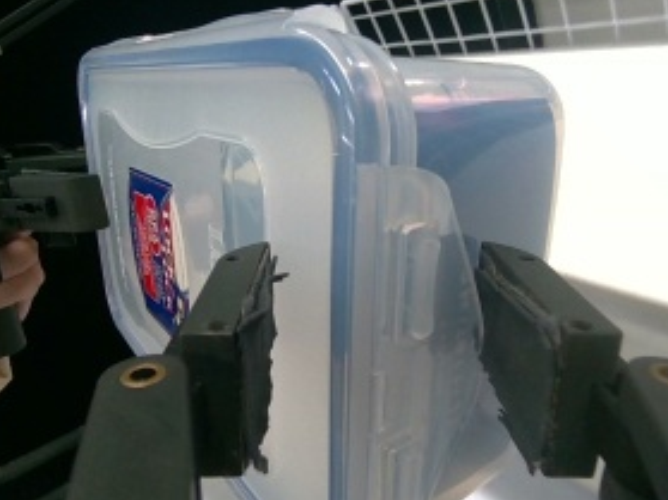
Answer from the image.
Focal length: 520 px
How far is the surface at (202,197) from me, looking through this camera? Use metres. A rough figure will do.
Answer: It's roughly 0.17 m from the lens.
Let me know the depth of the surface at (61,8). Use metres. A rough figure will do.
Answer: The camera is 1.00 m from the surface at (61,8).
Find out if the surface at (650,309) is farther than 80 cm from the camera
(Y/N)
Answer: N
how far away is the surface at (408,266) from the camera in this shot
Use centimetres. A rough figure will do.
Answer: 9 cm from the camera.
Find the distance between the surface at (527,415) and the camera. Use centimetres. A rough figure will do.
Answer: It's about 8 cm away.
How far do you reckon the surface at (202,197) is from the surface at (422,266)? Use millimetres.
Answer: I'd say 95 mm.
